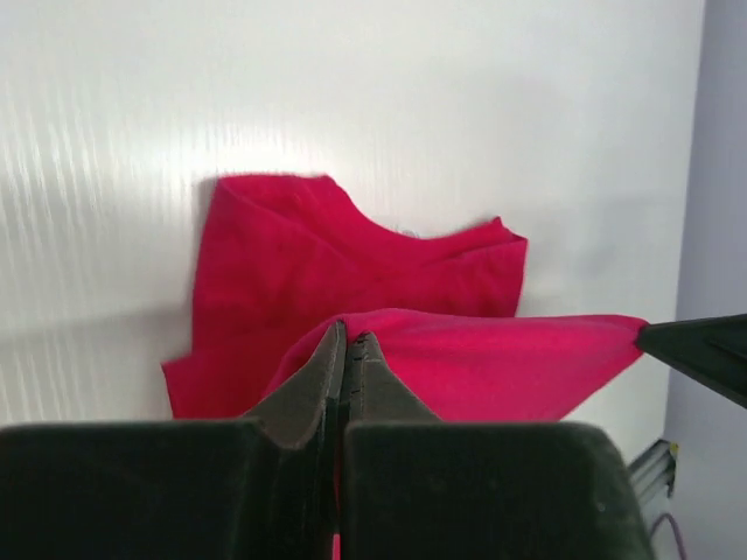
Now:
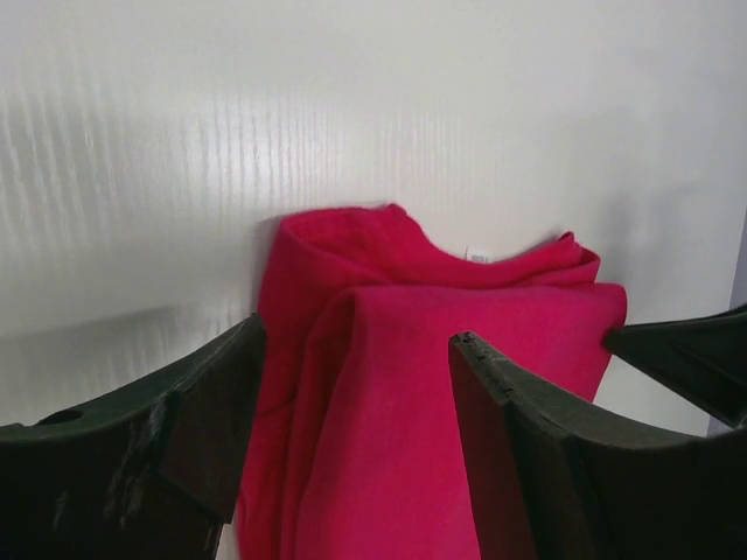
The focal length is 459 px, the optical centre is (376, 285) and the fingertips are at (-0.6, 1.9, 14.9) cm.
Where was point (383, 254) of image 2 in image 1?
[314, 216]
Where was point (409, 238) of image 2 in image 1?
[338, 204]
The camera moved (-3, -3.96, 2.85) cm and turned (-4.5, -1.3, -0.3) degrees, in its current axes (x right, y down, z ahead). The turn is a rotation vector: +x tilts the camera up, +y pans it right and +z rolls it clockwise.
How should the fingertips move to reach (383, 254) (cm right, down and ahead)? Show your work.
Match in image 1: (314, 216)
Lens distortion: small
With the camera's turn undone = (314, 216) rotated by (4.5, 1.3, 0.3) degrees = (324, 179)
Parallax in y = 179 - 254 = -75 px
Pixels from centre = 179 - 285 = -106 px
Depth = (focal length × move down - pixels from centre × move ahead) / parallax = (459 × (-3.96) - (-106) × 2.85) / (-75) = (-1817.64 - (-302.1)) / (-75) = -1515.54 / (-75) = 20.2 cm
Right of the camera = (x - centre x) × depth / focal length = (383 - 376) × 20.2 / 459 = 0.3 cm
Down from the camera = (y - centre y) × depth / focal length = (254 - 285) × 20.2 / 459 = -1.4 cm
Offset = (right, down, depth) - fingertips = (0.3, -1.4, 20.2) - (-0.6, 1.9, 14.9) = (0.9, -3.3, 5.3) cm
Is that point where the fingertips would close? no
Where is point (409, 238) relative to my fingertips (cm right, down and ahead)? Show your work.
Match in image 1: (338, 204)
Lens distortion: small
With the camera's turn undone = (338, 204) rotated by (4.5, 1.3, 0.3) degrees = (348, 166)
Parallax in y = 166 - 238 = -72 px
Pixels from centre = 166 - 285 = -119 px
Depth = (focal length × move down - pixels from centre × move ahead) / parallax = (459 × (-3.96) - (-119) × 2.85) / (-72) = (-1817.64 - (-339.15)) / (-72) = -1478.49 / (-72) = 20.5 cm
Right of the camera = (x - centre x) × depth / focal length = (409 - 376) × 20.5 / 459 = 1.5 cm
Down from the camera = (y - centre y) × depth / focal length = (238 - 285) × 20.5 / 459 = -2.1 cm
Offset = (right, down, depth) - fingertips = (1.5, -2.1, 20.5) - (-0.6, 1.9, 14.9) = (2.1, -4.0, 5.6) cm
Is that point where the fingertips would close? no
